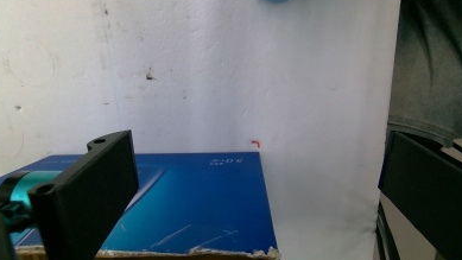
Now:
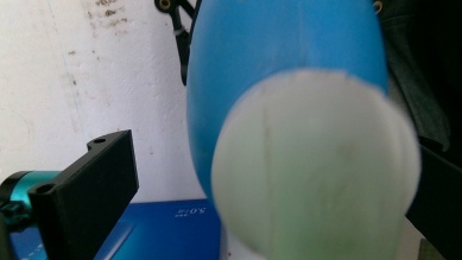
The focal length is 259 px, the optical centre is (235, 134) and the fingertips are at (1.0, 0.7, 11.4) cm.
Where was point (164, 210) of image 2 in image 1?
[196, 159]
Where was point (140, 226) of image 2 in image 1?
[171, 171]
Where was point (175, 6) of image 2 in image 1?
out of view
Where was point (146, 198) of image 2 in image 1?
[176, 149]
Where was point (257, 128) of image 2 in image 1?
out of view
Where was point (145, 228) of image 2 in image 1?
[176, 174]
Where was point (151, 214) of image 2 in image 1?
[182, 161]
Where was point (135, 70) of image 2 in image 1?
[174, 0]
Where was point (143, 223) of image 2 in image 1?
[174, 169]
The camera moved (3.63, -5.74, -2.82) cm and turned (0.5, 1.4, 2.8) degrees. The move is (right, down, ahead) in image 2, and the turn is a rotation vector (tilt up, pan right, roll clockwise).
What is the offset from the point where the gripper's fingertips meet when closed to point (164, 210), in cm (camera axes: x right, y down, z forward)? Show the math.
Match in image 1: (196, 159)
Lens distortion: small
Without the rotation = (196, 159) rotated by (-0.5, -1.4, -2.8) degrees = (191, 163)
Disparity in y = 163 − 210 = -47 px
Pixels from centre = 163 − 134 = 29 px
Depth = (focal length × move down − pixels from centre × move ahead) ÷ disparity = (259 × (-5.74) − 29 × (-2.82)) ÷ (-47) = (-1486.66 − (-81.78)) ÷ (-47) = -1404.88 ÷ (-47) = 29.9 cm
Right of the camera = (x − centre x) × depth ÷ focal length = (164 − 235) × 29.9 ÷ 259 = -8.2 cm
Down from the camera = (y − centre y) × depth ÷ focal length = (210 − 134) × 29.9 ÷ 259 = 8.8 cm
From the fingertips = (right, down, depth) − fingertips = (-8.2, 8.8, 29.9) − (1.0, 0.7, 11.4) = (-9.2, 8.1, 18.5) cm
Between the fingers? no
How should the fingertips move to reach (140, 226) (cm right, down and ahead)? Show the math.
Match in image 1: (171, 171)
Lens distortion: small
Without the rotation = (171, 171) rotated by (-0.5, -1.4, -2.8) degrees = (166, 177)
Disparity in y = 177 − 226 = -49 px
Pixels from centre = 177 − 134 = 43 px
Depth = (focal length × move down − pixels from centre × move ahead) ÷ disparity = (259 × (-5.74) − 43 × (-2.82)) ÷ (-49) = (-1486.66 − (-121.26)) ÷ (-49) = -1365.4 ÷ (-49) = 27.9 cm
Right of the camera = (x − centre x) × depth ÷ focal length = (140 − 235) × 27.9 ÷ 259 = -10.2 cm
Down from the camera = (y − centre y) × depth ÷ focal length = (226 − 134) × 27.9 ÷ 259 = 9.9 cm
From the fingertips = (right, down, depth) − fingertips = (-10.2, 9.9, 27.9) − (1.0, 0.7, 11.4) = (-11.2, 9.2, 16.5) cm
Between the fingers? no
